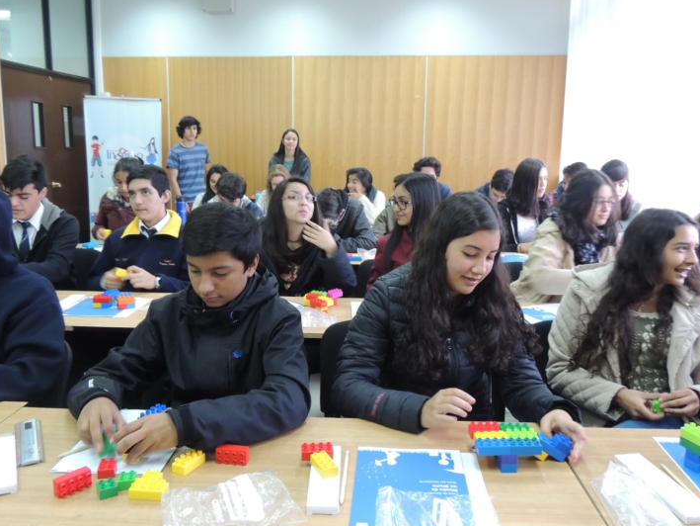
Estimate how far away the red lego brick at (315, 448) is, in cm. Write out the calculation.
Opposite edges: (301, 452), (333, 450)
Physical span ~ 7.8 cm
Span in pixels = sqrt((333 - 301)**2 + (452 - 450)**2) = 32 px
Focal length ~ 540 px
Depth = focal length * physical span / span in pixels = 540 * 7.8 / 32 = 131.6 cm
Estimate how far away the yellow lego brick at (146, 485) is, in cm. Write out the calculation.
Opposite edges: (129, 489), (169, 489)
Physical span ~ 8.6 cm
Span in pixels = 169 - 129 = 40 px
Depth = focal length * physical span / span in pixels = 540 * 8.6 / 40 = 116.1 cm
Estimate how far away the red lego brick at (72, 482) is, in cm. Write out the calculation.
Opposite edges: (54, 490), (92, 474)
Physical span ~ 9.0 cm
Span in pixels = sqrt((92 - 54)**2 + (490 - 474)**2) = 41 px
Depth = focal length * physical span / span in pixels = 540 * 9.0 / 41 = 118.5 cm
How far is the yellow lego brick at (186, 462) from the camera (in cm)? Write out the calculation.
Opposite edges: (173, 472), (202, 451)
Physical span ~ 8.5 cm
Span in pixels = sqrt((202 - 173)**2 + (472 - 451)**2) = 36 px
Depth = focal length * physical span / span in pixels = 540 * 8.5 / 36 = 127.5 cm
